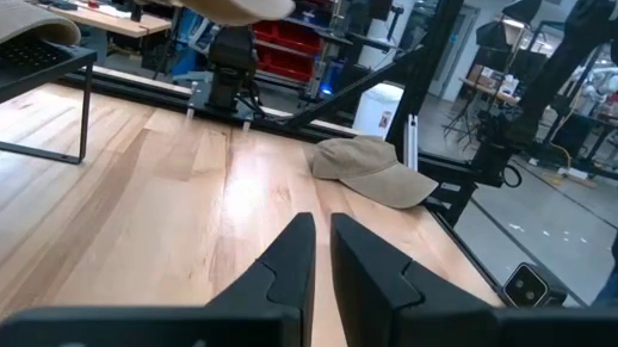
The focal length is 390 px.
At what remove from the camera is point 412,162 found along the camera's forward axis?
2.513 ft

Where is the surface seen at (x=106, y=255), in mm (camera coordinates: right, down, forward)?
(-178, 72, 330)

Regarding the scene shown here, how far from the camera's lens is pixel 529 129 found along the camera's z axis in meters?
0.866

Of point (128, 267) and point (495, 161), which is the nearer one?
point (128, 267)

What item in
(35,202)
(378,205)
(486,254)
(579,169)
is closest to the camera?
(35,202)

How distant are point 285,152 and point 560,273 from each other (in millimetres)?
2801

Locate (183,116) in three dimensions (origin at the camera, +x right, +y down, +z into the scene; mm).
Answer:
(-236, -107, 708)

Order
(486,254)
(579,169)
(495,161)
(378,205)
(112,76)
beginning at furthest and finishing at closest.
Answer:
(579,169) → (486,254) → (495,161) → (112,76) → (378,205)

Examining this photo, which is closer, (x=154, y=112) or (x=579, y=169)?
(x=154, y=112)

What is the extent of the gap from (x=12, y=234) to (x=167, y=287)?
142 mm

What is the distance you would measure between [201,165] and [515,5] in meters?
5.165

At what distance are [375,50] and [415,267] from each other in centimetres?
454.7

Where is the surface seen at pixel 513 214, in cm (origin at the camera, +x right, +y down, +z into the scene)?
(184.2, 36.5, 357.6)

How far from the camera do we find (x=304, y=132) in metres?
0.786

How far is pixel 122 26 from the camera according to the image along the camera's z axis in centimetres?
171.6

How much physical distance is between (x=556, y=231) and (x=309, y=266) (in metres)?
4.081

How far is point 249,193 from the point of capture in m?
0.514

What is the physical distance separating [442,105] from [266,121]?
4349 millimetres

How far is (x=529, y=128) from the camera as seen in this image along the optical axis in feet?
2.839

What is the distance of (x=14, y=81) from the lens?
0.858 feet

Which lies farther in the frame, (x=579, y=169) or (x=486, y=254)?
(x=579, y=169)

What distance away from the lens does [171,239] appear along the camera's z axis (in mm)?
378

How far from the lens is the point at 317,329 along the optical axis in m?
0.332
